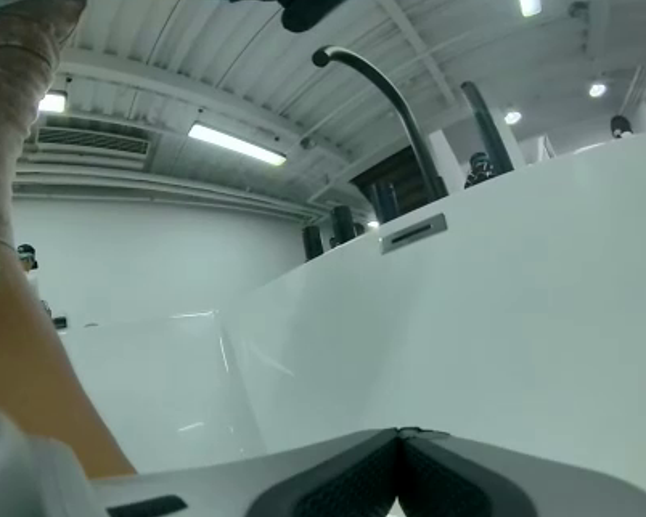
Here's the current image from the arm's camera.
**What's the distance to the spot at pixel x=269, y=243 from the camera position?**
Estimated at 414 cm.

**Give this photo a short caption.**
Gripper inside a white tub

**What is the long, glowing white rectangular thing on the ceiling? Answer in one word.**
Light

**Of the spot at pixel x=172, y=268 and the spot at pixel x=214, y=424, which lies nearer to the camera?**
The spot at pixel x=214, y=424, it seems.

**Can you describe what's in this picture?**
A gripper's dark fingertips point into a glossy white basin with a dark curved spout above its rim, while an arm reaches in at the left under a white industrial ceiling.

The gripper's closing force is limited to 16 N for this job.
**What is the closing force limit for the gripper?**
The closing force is limited to 16 N.

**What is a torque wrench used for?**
It is used to tighten a bolt or nut to a set torque.

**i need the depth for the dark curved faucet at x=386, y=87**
Its depth is about 40 cm.

